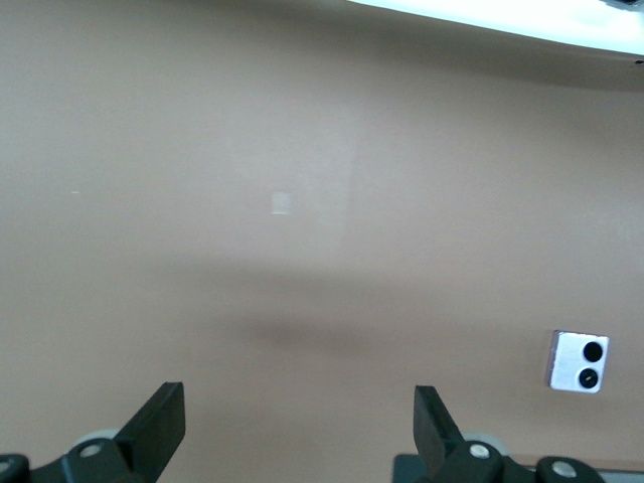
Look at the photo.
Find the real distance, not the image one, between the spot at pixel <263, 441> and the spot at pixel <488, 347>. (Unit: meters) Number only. 0.356
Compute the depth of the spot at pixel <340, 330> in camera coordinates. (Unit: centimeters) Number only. 55.6
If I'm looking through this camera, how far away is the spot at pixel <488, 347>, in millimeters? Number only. 567
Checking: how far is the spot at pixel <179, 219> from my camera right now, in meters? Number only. 0.535
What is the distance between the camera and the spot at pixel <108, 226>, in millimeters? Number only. 532
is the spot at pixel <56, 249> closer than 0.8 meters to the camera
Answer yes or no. yes
